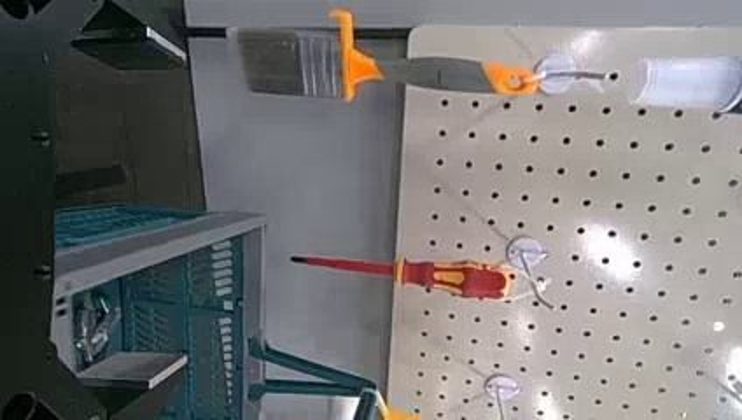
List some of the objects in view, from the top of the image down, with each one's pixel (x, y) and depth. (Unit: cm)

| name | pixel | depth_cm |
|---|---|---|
| teal yellow tool | [282, 62] | 29.6 |
| white cylinder | [674, 83] | 23.7 |
| white pegboard | [637, 212] | 36.0 |
| teal plastic crate | [91, 224] | 28.2 |
| metal pegboard hook | [524, 252] | 39.0 |
| orange gray paintbrush | [462, 279] | 32.5 |
| metal pegboard hook | [499, 387] | 44.5 |

